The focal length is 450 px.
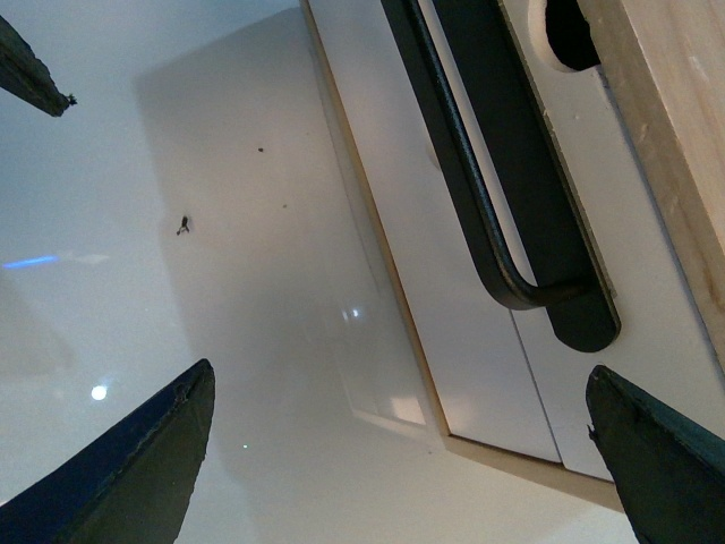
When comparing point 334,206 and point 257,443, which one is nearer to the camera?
point 257,443

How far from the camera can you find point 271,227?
30.6cm

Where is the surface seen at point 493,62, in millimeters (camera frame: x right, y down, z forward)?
(47, -78, 162)

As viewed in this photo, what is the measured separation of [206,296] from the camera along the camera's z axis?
0.285 metres

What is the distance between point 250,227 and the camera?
0.301 meters

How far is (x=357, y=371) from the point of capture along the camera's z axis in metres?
0.307

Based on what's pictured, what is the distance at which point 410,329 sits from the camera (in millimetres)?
312

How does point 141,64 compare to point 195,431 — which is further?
point 141,64

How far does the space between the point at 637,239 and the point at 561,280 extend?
27mm

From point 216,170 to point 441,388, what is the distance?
8.13 inches

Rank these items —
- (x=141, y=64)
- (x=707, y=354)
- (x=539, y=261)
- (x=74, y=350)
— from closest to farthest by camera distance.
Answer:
(x=707, y=354)
(x=539, y=261)
(x=74, y=350)
(x=141, y=64)

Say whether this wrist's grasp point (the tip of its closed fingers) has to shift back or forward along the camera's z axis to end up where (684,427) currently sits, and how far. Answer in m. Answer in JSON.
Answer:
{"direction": "back", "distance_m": 0.022}

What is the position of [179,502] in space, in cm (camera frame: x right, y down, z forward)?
(-3.5, 4.3, 8.5)

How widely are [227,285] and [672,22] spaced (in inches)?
9.92

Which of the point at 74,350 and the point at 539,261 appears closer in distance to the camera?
the point at 539,261

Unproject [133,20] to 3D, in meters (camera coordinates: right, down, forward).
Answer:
(-0.155, -0.174, 0.302)

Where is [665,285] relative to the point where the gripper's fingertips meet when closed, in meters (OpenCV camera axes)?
(0.084, -0.020, 0.035)

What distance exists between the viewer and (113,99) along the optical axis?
11.36 inches

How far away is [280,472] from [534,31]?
0.268 m

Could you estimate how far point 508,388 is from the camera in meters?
0.221

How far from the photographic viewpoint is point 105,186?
0.911 feet

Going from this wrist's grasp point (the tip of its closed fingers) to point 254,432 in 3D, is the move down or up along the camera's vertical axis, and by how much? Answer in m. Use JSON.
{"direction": "down", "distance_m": 0.074}

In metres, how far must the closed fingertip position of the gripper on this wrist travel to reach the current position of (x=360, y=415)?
0.215

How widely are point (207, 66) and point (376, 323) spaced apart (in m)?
0.214

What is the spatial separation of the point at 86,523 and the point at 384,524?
0.274m

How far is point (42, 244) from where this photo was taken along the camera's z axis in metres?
0.261

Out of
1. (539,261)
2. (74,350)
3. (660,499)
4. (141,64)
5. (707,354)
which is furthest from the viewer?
(141,64)
